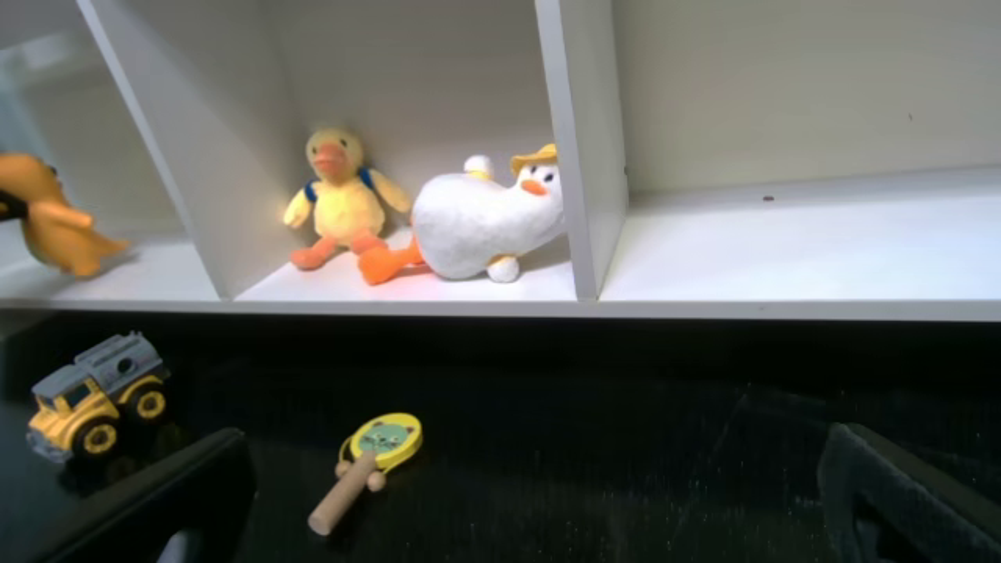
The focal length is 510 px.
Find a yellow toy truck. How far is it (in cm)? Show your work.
Position in the image: (110, 385)
Edges: (72, 364), (116, 436)
Size in the image = sqrt((116 - 72)^2 + (436 - 364)^2) = 84 px
Real size ≈ 7.0 cm
Depth = focal length * real size / size in the image = 510 * 7.0 / 84 = 42.5 cm
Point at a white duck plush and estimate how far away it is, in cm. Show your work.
Position in the image: (485, 221)
Edges: (452, 174), (469, 278)
Size in the image = sqrt((469 - 452)^2 + (278 - 174)^2) = 105 px
Real size ≈ 7.5 cm
Depth = focal length * real size / size in the image = 510 * 7.5 / 105 = 36.4 cm
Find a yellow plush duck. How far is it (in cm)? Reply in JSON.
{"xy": [349, 218], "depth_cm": 47.1}
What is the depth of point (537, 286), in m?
0.35
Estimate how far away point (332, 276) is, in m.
0.44
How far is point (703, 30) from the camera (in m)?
0.40
